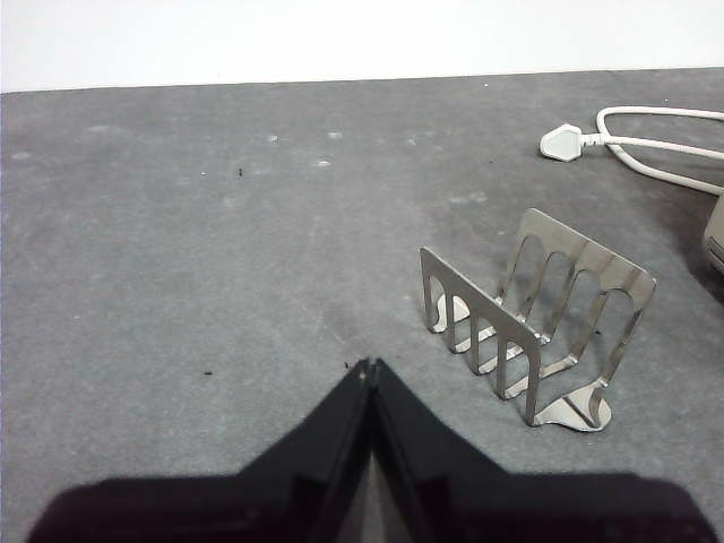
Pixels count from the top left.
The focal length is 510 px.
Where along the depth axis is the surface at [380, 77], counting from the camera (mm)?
707 millimetres
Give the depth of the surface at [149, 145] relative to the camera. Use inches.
20.1 inches
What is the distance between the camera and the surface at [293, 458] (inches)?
3.3 inches
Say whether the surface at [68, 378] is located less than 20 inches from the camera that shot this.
yep
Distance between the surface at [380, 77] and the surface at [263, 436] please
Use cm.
58.4 centimetres
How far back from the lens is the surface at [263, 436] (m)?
0.239 metres
